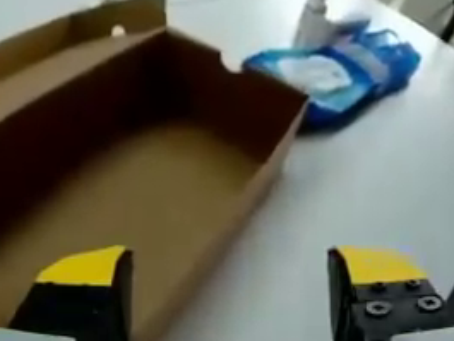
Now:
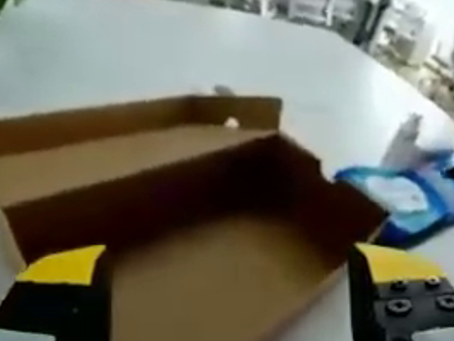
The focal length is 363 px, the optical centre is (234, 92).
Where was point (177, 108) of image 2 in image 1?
[60, 30]
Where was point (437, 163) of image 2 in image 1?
[354, 35]
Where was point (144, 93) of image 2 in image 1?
[29, 25]
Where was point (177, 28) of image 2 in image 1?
out of view
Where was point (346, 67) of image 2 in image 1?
out of view
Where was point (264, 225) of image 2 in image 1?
[177, 133]
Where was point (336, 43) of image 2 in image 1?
out of view
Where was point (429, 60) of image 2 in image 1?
out of view
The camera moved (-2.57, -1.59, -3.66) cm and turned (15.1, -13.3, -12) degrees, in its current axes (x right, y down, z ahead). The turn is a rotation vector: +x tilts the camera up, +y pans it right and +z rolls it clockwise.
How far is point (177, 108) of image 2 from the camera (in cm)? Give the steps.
In image 1: (60, 30)
Lens distortion: too large to triangulate
Depth: about 47.6 cm
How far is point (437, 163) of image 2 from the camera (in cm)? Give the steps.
In image 1: (354, 35)
Lens distortion: too large to triangulate
Depth: about 52.0 cm
